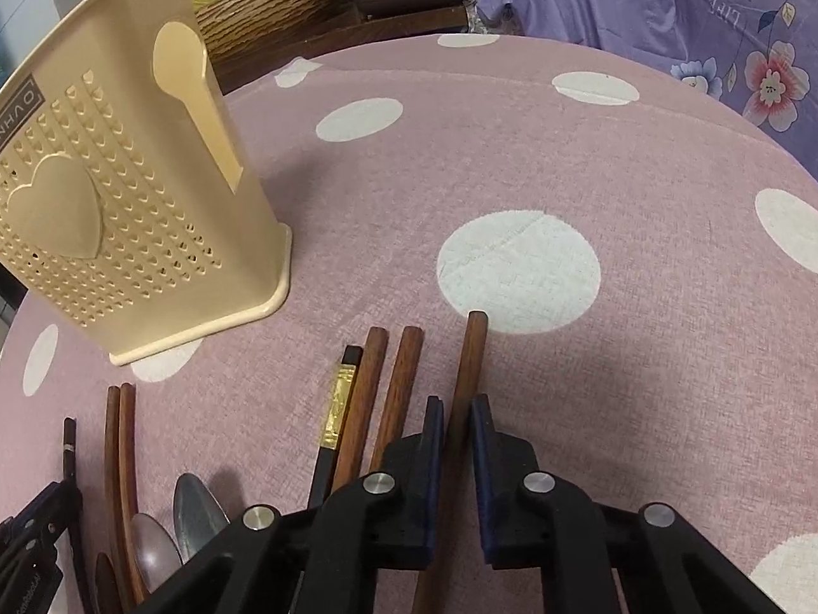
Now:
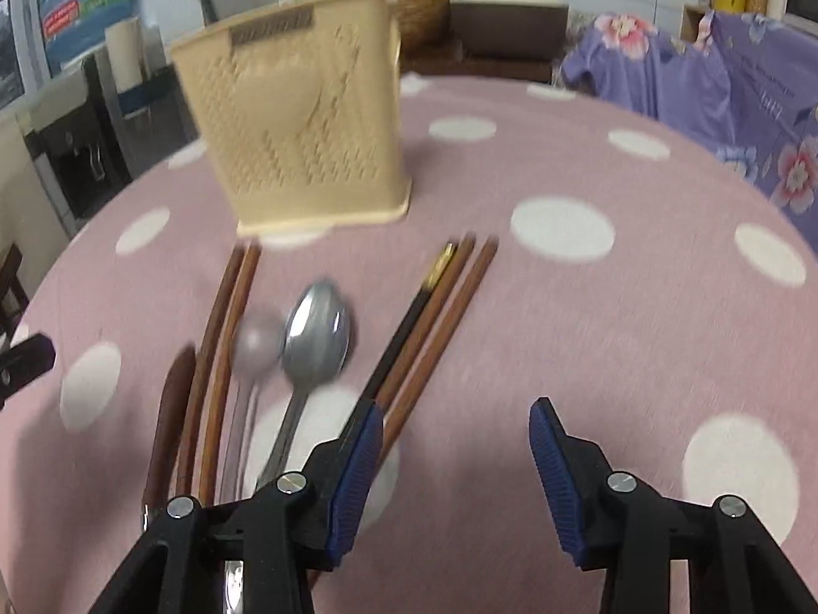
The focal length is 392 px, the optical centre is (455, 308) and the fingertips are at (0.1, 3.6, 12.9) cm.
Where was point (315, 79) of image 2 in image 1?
[81, 175]
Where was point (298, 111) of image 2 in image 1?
[84, 223]
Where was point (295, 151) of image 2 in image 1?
[111, 270]
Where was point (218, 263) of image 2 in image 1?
[102, 413]
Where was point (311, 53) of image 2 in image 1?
[59, 141]
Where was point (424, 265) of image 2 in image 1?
[319, 396]
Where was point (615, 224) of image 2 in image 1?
[596, 234]
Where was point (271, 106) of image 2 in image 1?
[56, 228]
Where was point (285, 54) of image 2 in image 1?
[34, 156]
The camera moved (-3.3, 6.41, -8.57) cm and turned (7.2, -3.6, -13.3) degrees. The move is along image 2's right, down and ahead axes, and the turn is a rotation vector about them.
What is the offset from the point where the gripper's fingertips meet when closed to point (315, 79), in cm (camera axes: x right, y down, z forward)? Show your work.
Same point in image 1: (81, 175)
Lens distortion: too large to triangulate
Depth by eye ≈ 18.1 cm
Right of the camera ≈ -7.8 cm
Down from the camera ≈ -12.8 cm
Offset = (right, down, depth) − fingertips = (-7.8, -12.8, 18.1) − (0.1, 3.6, 12.9) = (-7.9, -16.4, 5.2) cm
Would closing now pinch that exact spot? no
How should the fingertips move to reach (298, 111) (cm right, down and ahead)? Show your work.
Same point in image 1: (84, 223)
Lens distortion: too large to triangulate
Depth by eye ≈ 19.5 cm
Right of the camera ≈ -9.2 cm
Down from the camera ≈ -11.6 cm
Offset = (right, down, depth) − fingertips = (-9.2, -11.6, 19.5) − (0.1, 3.6, 12.9) = (-9.3, -15.2, 6.6) cm
Would closing now pinch that exact spot? no
